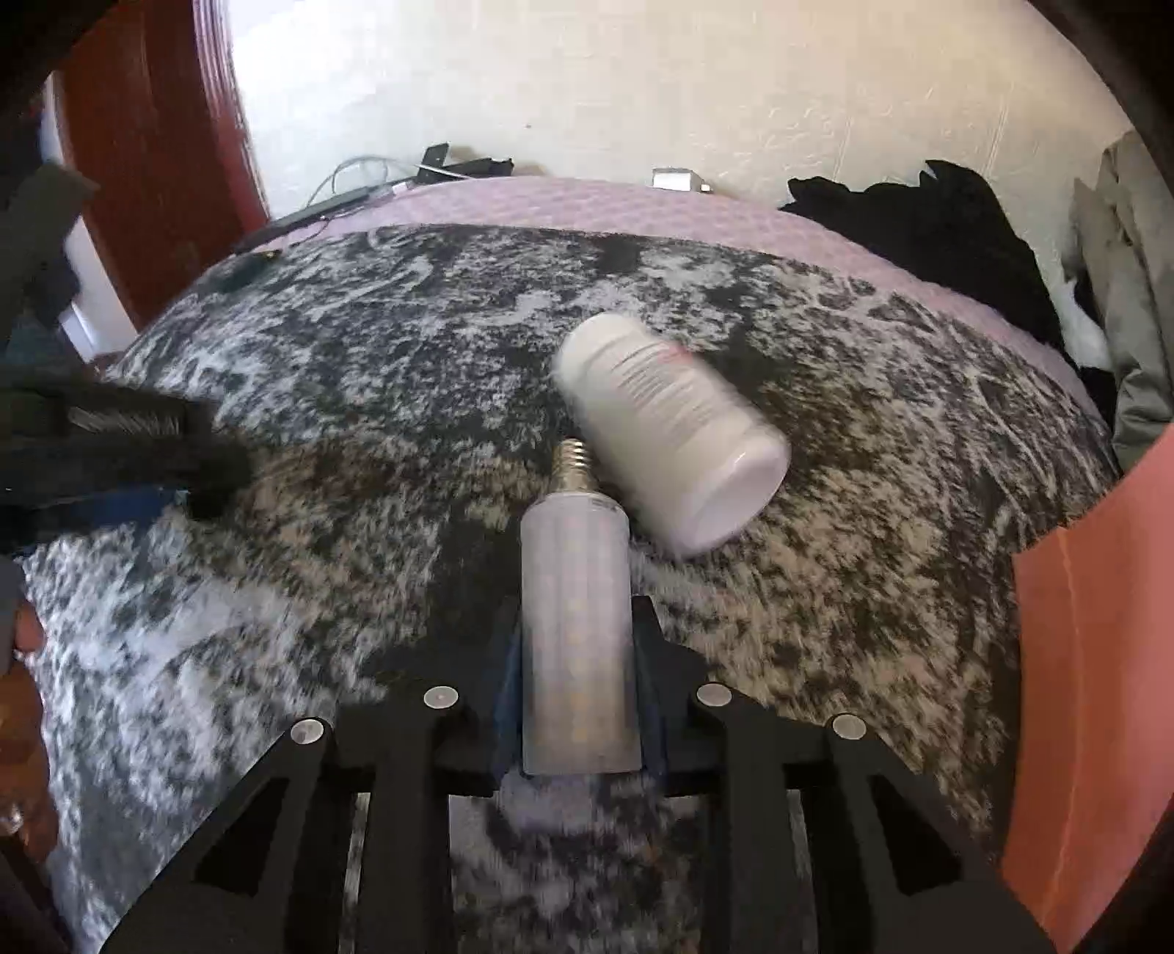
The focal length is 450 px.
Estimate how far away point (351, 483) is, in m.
0.149
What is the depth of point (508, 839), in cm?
8.8
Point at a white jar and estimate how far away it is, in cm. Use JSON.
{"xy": [698, 461], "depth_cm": 10.8}
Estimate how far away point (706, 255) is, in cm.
24.2
